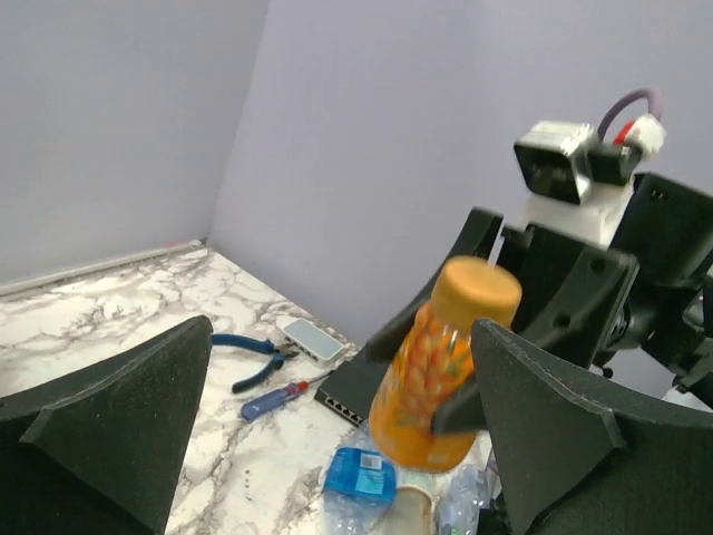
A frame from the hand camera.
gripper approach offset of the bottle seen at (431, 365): 1.8 cm
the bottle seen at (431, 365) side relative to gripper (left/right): right
